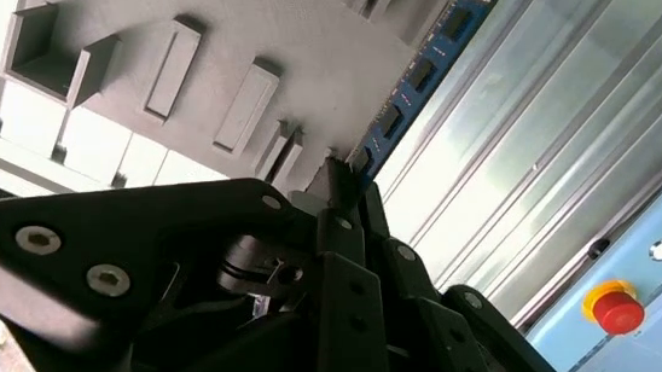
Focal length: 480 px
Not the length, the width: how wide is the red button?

about 2.9 cm

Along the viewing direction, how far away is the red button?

about 31.4 cm

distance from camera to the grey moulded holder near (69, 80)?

about 25.6 cm

